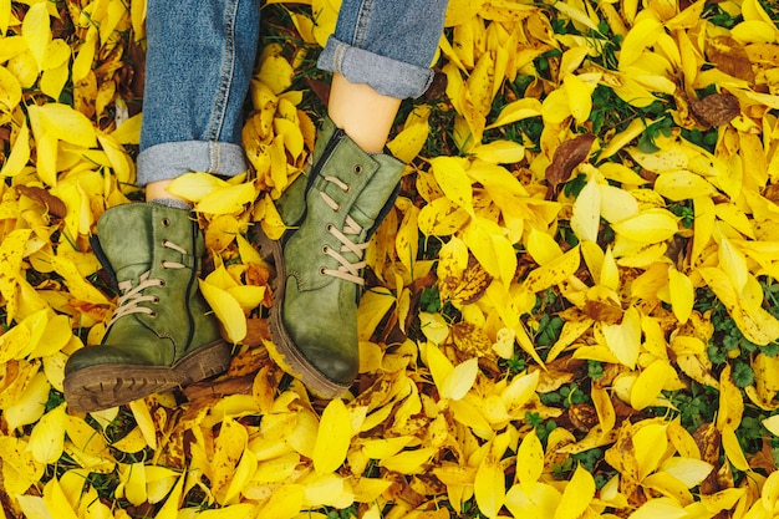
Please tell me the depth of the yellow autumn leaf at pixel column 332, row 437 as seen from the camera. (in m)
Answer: 1.38 meters.
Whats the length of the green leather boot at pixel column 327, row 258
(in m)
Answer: 0.31 meters.
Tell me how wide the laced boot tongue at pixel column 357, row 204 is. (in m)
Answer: Close to 0.08 meters.
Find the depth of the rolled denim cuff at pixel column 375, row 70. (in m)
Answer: 1.33 meters, roughly.
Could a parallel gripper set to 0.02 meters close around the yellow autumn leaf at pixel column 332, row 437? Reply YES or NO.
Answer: NO
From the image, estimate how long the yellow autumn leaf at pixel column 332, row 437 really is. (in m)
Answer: Somewhere around 0.09 meters.
